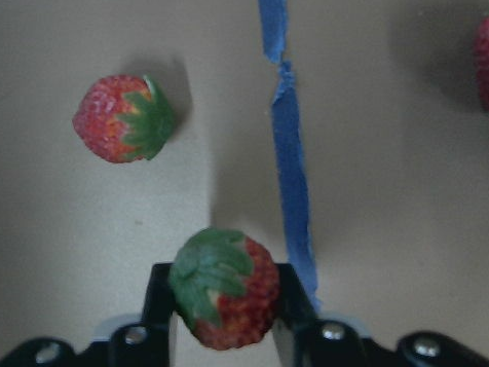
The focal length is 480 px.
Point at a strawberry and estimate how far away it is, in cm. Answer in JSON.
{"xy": [223, 279], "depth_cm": 12.7}
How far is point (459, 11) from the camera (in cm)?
15.4
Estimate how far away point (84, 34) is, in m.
0.18
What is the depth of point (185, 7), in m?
0.17
